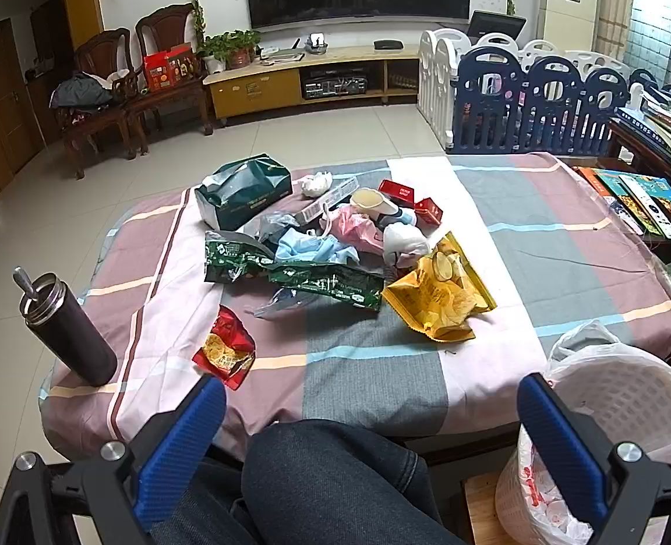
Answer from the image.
* **the point at 420,286 camera depth:** 0.39m
* **viewer distance to the point at 533,7:** 2.08m
* **the point at 511,377 vs the point at 592,143 closest:** the point at 511,377
* **the point at 476,98 depth from viewpoint:** 1.52m
* **the point at 235,56 z-depth:** 2.10m
* **the point at 449,287 depth:** 0.40m
* **the point at 235,56 / the point at 420,286 distance:** 2.42m
